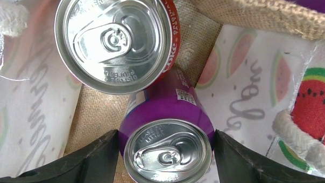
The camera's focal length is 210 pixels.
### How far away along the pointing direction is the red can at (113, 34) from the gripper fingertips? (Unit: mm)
14 mm

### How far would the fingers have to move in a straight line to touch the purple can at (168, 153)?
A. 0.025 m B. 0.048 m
A

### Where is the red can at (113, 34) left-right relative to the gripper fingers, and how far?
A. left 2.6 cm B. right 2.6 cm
A

